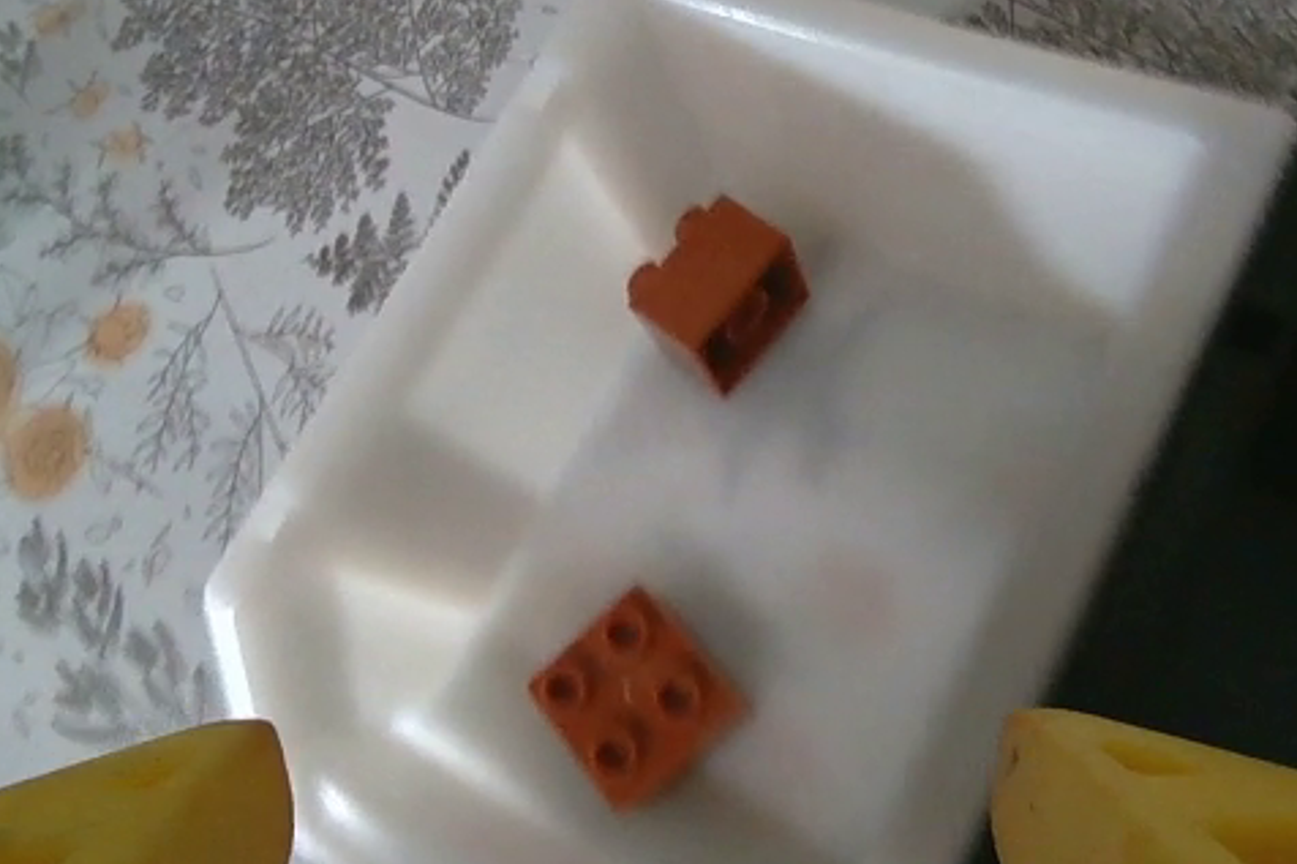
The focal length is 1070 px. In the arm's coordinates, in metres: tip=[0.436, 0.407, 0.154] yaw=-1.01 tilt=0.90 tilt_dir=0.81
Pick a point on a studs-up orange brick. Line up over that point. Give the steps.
Studs-up orange brick: pixel (636, 699)
Where the gripper would land: (836, 810)
Gap right in the image ≈ -0.034 m
Gap up in the image ≈ 0.020 m
Image right, in the arm's axes = (cos(yaw), sin(yaw)) = (cos(-1.01), sin(-1.01)) = (0.532, -0.847)
Image up, in the arm's axes = (-sin(yaw), cos(yaw)) = (0.847, 0.532)
Move = gap right × image right + gap up × image up = -0.034 × (0.532, -0.847) + 0.020 × (0.847, 0.532) = (-0.001, 0.039) m
Goal = tip + move = (0.436, 0.407) + (-0.001, 0.039) = (0.435, 0.446) m
Distance to move = √((-0.001)² + 0.039²) = 0.039 m
Lined up before moving (within 0.02 m)? 0.039 ≥ 0.02, so no
